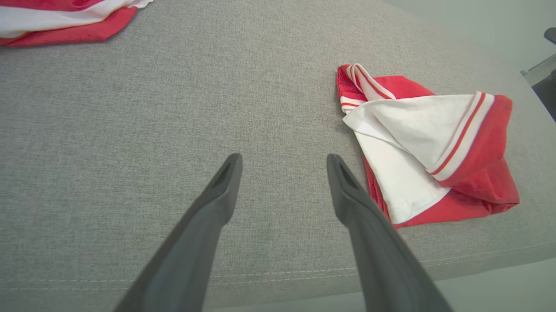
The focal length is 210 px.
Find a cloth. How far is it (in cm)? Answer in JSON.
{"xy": [431, 137], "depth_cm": 20.2}
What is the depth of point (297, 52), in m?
0.254
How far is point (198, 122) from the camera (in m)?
0.189
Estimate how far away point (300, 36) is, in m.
0.267
